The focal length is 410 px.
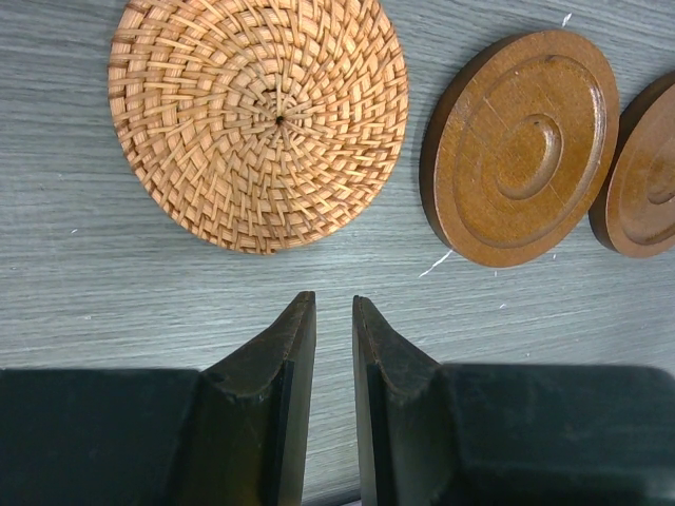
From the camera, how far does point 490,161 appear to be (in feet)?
0.612

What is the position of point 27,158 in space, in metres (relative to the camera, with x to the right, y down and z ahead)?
(-0.098, -0.030, 0.128)

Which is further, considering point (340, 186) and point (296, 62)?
point (340, 186)

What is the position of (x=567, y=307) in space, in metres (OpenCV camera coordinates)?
(0.148, 0.034, 0.265)

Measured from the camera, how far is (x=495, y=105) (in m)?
0.174

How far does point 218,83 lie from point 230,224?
49 millimetres

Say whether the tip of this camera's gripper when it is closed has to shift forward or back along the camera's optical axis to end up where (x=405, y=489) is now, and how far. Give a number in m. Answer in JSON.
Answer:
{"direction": "back", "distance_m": 0.088}

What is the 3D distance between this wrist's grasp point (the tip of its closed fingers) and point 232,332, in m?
0.056

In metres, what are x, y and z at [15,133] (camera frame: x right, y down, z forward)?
(-0.099, -0.037, 0.125)

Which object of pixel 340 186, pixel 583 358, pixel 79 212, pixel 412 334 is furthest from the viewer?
pixel 583 358

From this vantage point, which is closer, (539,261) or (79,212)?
(79,212)

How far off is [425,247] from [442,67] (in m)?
0.080

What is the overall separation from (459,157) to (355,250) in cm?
6.0

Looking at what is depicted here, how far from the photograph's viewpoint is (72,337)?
0.509 feet

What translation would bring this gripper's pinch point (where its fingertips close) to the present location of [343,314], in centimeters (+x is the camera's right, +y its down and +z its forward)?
(0.5, 1.2, 4.9)

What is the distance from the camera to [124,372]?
3.5 cm

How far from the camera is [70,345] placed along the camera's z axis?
156 mm

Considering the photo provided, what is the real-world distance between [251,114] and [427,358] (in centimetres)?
10.2

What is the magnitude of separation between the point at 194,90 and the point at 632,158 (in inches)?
8.71

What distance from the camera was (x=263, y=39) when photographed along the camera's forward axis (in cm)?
13.4

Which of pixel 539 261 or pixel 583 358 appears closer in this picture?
pixel 539 261

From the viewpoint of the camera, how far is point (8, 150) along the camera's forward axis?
0.126 m

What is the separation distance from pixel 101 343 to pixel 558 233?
8.73 inches

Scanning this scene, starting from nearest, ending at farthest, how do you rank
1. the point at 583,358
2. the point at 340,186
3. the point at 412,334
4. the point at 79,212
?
the point at 79,212
the point at 340,186
the point at 412,334
the point at 583,358

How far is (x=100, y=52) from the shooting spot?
4.91 inches

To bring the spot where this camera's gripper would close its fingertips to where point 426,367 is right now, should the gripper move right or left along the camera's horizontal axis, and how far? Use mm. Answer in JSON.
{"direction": "right", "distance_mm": 20}

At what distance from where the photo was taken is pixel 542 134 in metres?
0.195
